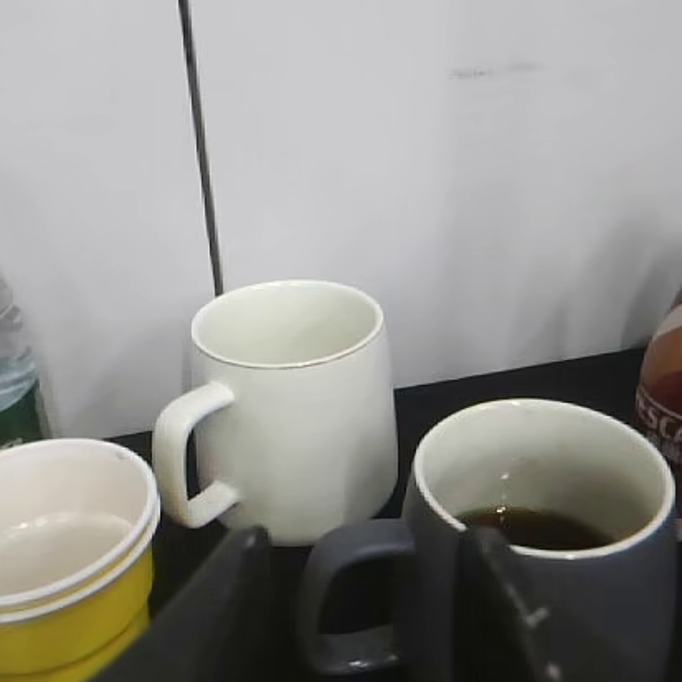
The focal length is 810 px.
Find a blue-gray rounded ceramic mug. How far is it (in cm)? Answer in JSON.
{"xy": [540, 454], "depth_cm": 28.5}
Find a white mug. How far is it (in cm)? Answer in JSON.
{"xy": [291, 408], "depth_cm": 31.8}
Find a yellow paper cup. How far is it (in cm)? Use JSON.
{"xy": [27, 557], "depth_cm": 27.1}
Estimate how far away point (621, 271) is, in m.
0.462
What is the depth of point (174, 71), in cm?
35.8
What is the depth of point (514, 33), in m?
0.388
